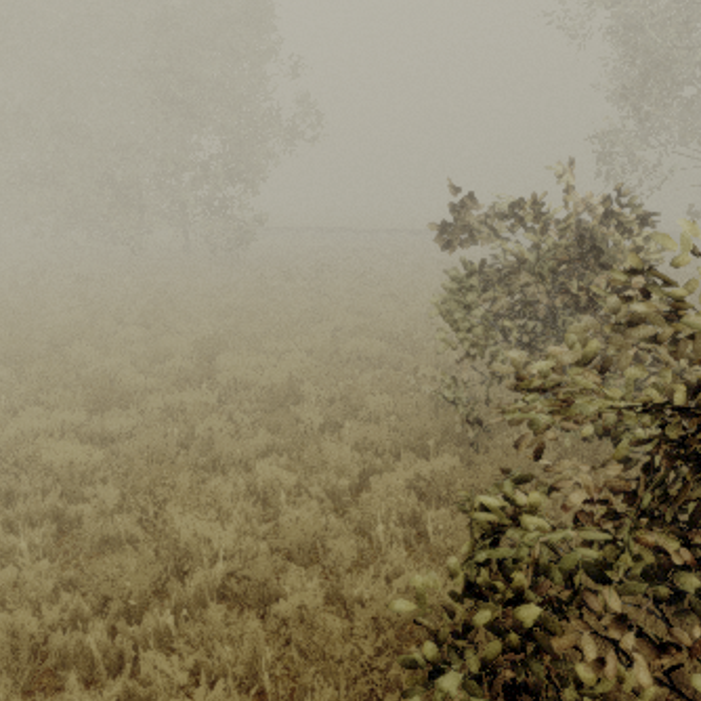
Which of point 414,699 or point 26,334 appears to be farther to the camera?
point 26,334

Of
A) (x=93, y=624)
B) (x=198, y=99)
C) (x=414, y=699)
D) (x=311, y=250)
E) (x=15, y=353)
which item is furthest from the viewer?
(x=311, y=250)

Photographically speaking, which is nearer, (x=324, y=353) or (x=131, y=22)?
(x=324, y=353)

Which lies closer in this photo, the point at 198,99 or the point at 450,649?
the point at 450,649

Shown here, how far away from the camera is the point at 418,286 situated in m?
21.1

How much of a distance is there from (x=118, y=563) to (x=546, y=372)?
3780 millimetres

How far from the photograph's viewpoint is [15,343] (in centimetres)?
1223

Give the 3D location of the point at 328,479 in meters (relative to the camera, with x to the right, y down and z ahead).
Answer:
(-0.27, 1.44, 7.74)

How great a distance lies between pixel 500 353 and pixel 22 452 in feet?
18.9

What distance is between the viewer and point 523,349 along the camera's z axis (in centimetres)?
899

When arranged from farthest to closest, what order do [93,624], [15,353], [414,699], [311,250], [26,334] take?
[311,250] → [26,334] → [15,353] → [93,624] → [414,699]

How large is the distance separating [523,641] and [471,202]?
18.4 feet

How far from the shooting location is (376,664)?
4.96 metres

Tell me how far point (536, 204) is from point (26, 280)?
16740 millimetres

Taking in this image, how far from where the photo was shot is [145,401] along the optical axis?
9439 millimetres

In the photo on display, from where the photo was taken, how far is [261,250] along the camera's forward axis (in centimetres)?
2994

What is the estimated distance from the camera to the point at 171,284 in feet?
70.9

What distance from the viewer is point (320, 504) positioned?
7.64 meters

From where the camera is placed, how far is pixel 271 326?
15.7 m

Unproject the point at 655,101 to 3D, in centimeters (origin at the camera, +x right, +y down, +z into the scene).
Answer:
(903, -745, 1987)

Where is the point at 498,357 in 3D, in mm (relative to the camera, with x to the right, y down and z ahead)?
(1818, 64, 8428)

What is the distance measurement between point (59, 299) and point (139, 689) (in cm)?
1455

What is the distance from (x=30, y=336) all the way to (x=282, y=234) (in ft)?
84.6
